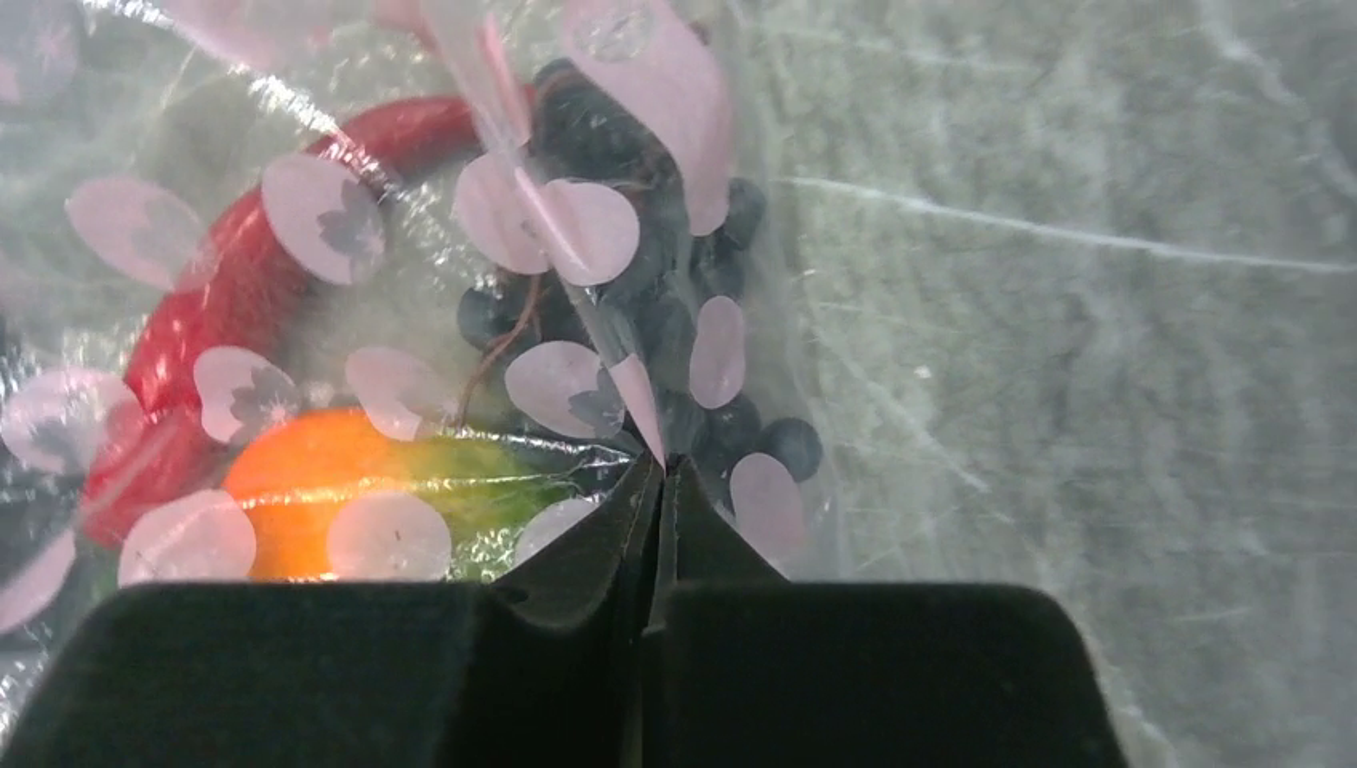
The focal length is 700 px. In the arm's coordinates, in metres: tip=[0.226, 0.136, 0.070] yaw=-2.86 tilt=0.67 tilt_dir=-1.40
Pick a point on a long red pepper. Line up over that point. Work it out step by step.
Long red pepper: pixel (407, 135)
Going straight down, the gripper lands at: (656, 400)
Offset right in the picture ~ -0.062 m
Offset up in the picture ~ 0.074 m
Picture right, in the arm's axes = (cos(yaw), sin(yaw)) = (cos(-2.86), sin(-2.86)) = (-0.961, -0.278)
Picture up, in the arm's axes = (-sin(yaw), cos(yaw)) = (0.278, -0.961)
Move = offset right * picture right + offset up * picture up = -0.062 * (-0.961, -0.278) + 0.074 * (0.278, -0.961) = (0.080, -0.054) m
Goal = tip + move = (0.226, 0.136) + (0.080, -0.054) = (0.306, 0.082) m
Distance to move = sqrt(0.080**2 + (-0.054)**2) = 0.097 m
Lined up before the move (within 0.02 m)? 0.097 >= 0.02, so no
